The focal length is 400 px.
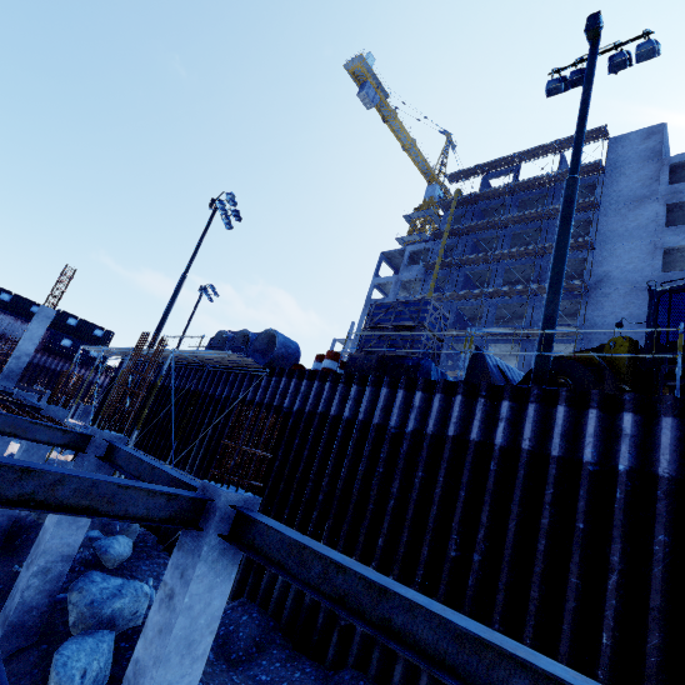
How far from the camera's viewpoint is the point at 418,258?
49.1 meters

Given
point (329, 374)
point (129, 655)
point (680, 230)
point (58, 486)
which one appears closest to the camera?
point (58, 486)

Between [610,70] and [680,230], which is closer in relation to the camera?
[610,70]

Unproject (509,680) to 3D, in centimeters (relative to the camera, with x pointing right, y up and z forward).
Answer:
(114, -230, 263)

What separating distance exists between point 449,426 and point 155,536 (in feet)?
36.4

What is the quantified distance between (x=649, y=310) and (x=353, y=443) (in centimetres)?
839

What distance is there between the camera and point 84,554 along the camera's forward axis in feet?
35.0

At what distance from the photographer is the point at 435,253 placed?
44394mm

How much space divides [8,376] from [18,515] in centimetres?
949

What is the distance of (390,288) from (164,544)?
40.9 m

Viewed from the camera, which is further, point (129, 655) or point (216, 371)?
point (216, 371)

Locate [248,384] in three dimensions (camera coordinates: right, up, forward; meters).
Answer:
(-3.23, -1.46, 13.86)

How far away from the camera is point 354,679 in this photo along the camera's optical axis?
7095 mm

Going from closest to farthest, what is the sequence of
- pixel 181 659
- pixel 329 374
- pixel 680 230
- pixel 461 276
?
pixel 181 659 → pixel 329 374 → pixel 680 230 → pixel 461 276

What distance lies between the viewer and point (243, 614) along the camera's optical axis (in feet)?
29.6

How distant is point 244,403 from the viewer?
44.8ft

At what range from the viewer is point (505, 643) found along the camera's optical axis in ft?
8.94

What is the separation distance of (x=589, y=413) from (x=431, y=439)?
3.02 metres

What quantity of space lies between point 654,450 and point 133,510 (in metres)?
7.30

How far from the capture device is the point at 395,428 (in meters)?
9.16

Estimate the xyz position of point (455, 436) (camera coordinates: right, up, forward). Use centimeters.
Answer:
(234, -196, 814)

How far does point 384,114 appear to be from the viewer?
59528mm

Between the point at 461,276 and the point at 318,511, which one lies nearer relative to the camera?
the point at 318,511
